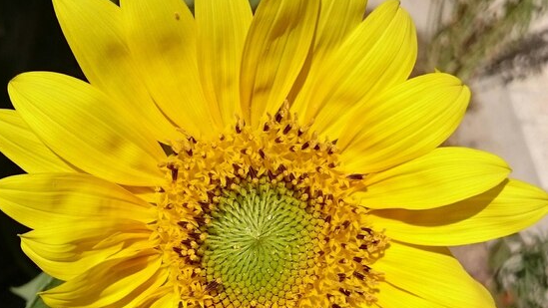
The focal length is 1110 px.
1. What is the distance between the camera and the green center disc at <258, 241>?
14.5 inches
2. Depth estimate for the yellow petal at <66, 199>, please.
13.1 inches
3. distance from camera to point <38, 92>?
12.7 inches
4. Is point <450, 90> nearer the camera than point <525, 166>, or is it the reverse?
point <450, 90>
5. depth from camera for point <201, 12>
12.6 inches
